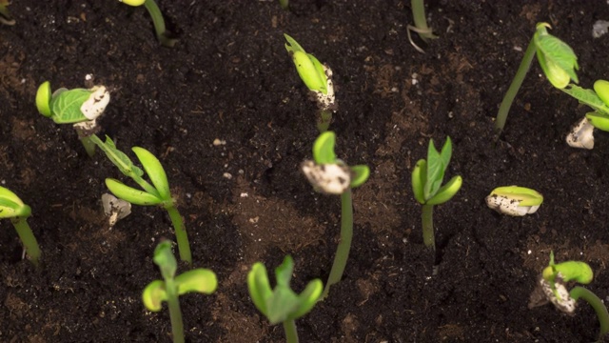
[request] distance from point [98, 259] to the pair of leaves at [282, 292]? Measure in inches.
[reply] ~4.8 in.
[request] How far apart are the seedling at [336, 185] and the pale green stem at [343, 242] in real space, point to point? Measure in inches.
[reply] ~2.3 in.
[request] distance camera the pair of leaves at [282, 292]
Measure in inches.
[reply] ~12.9 in.
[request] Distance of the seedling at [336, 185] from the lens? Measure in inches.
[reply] ~13.7 in.
